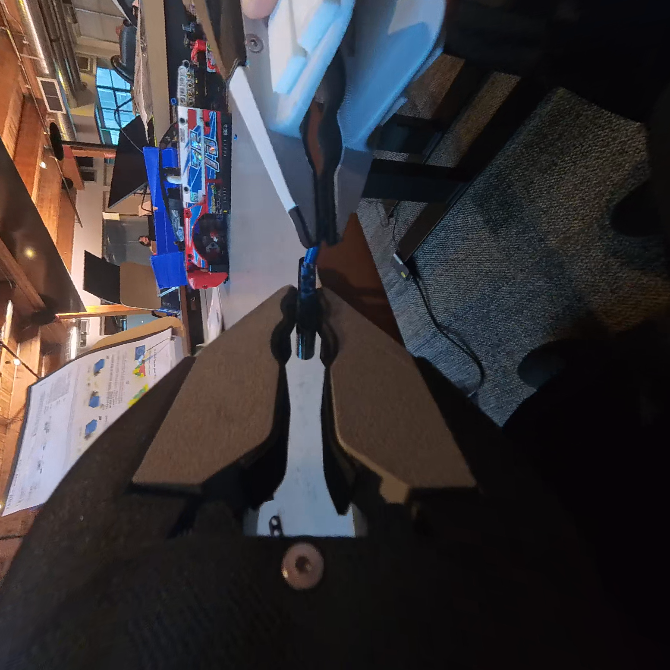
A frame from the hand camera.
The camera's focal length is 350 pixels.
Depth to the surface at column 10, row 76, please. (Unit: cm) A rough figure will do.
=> I'd say 447cm.
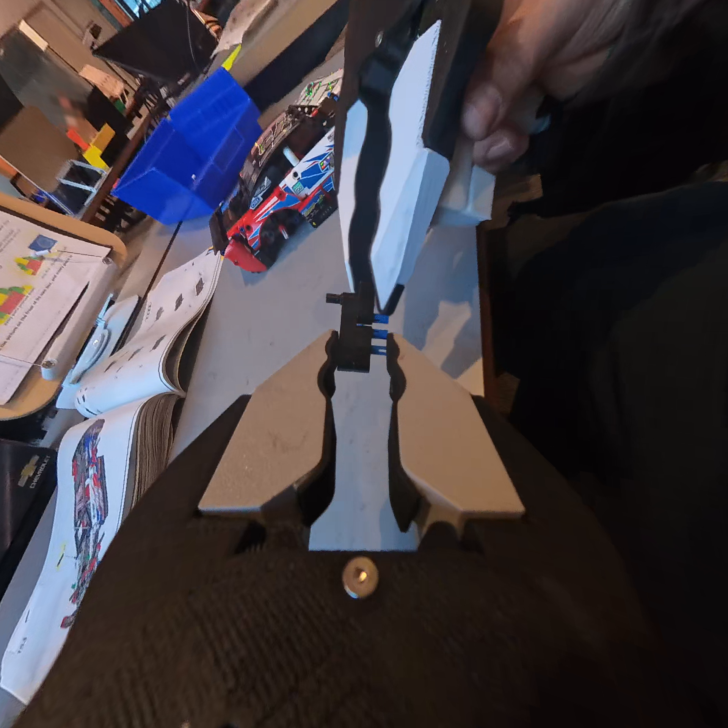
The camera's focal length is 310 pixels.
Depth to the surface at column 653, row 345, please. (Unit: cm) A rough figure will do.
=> I'd say 21cm.
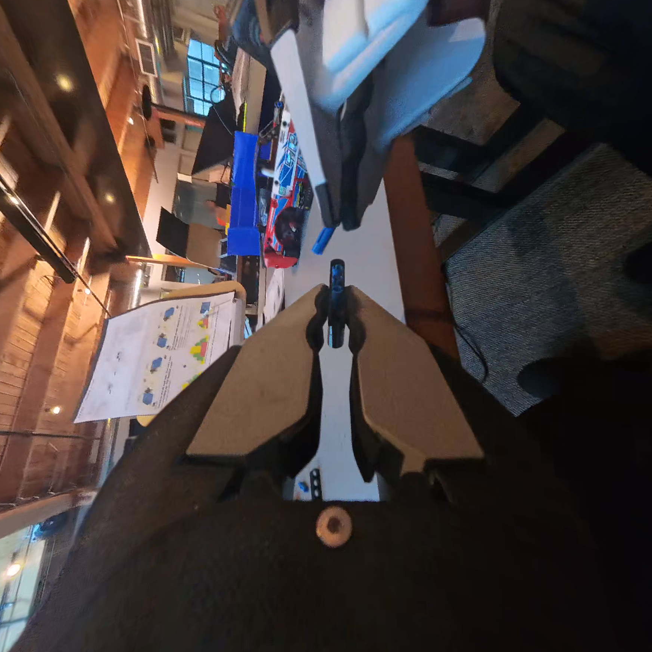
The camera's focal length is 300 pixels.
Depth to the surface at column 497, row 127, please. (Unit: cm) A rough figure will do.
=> I'd say 91cm.
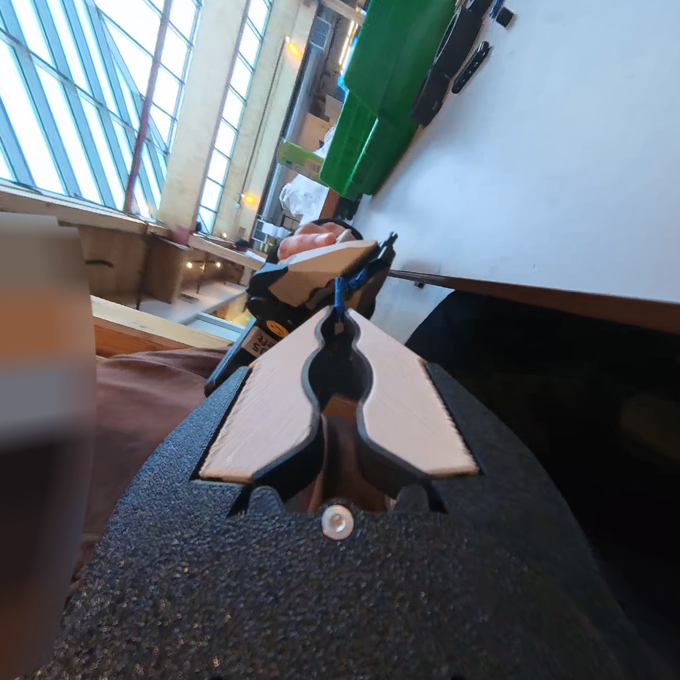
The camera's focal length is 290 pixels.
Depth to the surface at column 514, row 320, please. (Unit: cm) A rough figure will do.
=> I'd say 28cm.
